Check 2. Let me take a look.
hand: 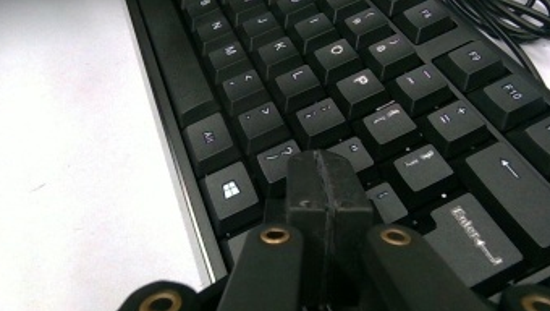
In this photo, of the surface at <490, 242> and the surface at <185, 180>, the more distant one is the surface at <185, 180>.
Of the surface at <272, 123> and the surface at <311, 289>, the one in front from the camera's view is the surface at <311, 289>.
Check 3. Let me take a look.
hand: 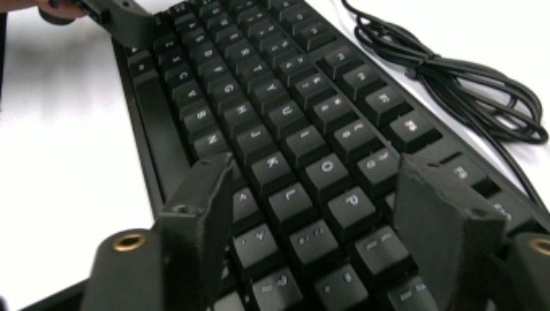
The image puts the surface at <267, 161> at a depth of 15 cm.
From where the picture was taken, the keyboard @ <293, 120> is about 16 cm away.
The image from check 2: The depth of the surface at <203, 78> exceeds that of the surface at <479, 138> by 3 cm.
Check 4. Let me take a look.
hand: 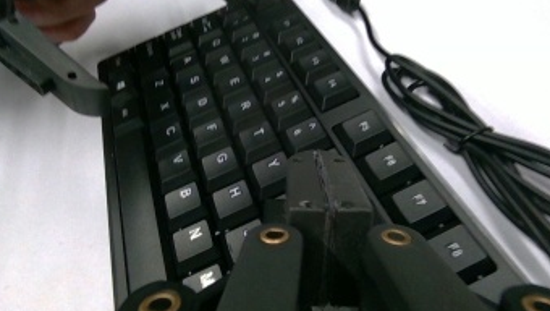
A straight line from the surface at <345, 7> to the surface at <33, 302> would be 23 cm long.
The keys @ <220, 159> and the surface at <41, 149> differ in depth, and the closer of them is the keys @ <220, 159>.
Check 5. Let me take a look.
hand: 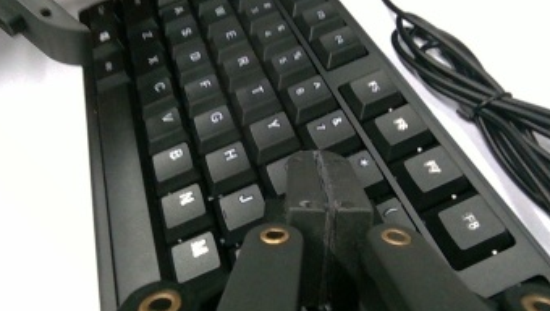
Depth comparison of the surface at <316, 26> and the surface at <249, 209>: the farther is the surface at <316, 26>.
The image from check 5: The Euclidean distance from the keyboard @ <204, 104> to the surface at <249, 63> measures 3 cm.
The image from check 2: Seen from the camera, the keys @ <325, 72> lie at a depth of 13 cm.
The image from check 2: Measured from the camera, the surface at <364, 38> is 14 cm away.
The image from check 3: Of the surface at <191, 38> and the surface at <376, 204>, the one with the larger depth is the surface at <191, 38>.
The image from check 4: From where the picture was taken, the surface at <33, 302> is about 15 cm away.
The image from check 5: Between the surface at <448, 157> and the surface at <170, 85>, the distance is 11 cm.
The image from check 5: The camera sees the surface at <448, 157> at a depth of 11 cm.
